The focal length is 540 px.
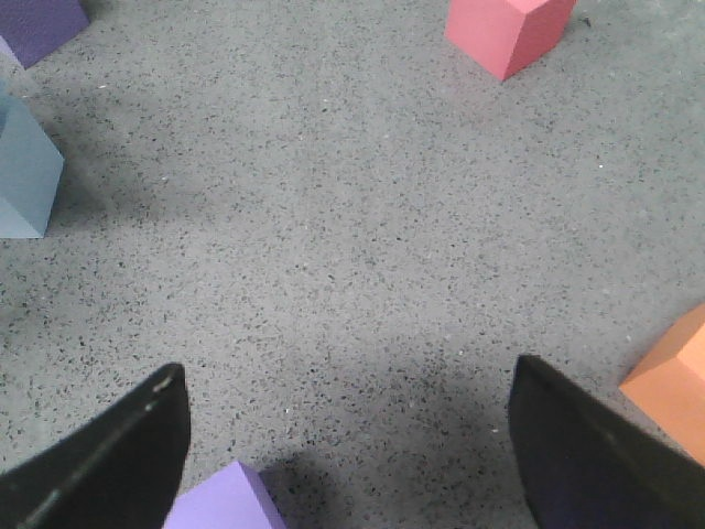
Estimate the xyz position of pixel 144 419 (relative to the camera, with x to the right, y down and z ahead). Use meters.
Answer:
(-0.034, 0.028, 0.092)

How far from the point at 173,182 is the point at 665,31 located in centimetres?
39.0

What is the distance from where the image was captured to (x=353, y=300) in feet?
1.052

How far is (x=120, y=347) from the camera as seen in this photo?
1.005 feet

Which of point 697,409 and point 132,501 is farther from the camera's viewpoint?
point 697,409

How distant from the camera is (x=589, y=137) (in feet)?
1.240

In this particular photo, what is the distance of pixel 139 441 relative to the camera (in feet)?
0.296

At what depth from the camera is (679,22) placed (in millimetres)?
431

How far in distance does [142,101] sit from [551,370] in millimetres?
361

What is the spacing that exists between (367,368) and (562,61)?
27.8 centimetres

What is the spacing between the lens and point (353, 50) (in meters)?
0.413

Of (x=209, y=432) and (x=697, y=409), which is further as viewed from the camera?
(x=209, y=432)

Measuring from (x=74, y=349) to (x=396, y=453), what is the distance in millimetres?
186

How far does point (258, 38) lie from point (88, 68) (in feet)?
0.412

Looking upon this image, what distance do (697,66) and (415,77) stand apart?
213mm

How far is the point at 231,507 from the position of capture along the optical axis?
0.215 meters

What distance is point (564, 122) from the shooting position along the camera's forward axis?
1.257ft

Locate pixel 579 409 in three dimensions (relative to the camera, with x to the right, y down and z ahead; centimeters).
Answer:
(3.8, 2.6, 9.1)

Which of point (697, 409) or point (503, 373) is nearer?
point (697, 409)

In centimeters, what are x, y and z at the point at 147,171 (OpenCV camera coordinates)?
(-13.4, -5.3, 36.0)

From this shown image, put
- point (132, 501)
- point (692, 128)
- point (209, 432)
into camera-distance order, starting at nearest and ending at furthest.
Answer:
point (132, 501), point (209, 432), point (692, 128)

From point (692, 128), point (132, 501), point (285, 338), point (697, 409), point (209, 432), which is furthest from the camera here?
point (692, 128)

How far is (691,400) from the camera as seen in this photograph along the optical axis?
0.254 meters
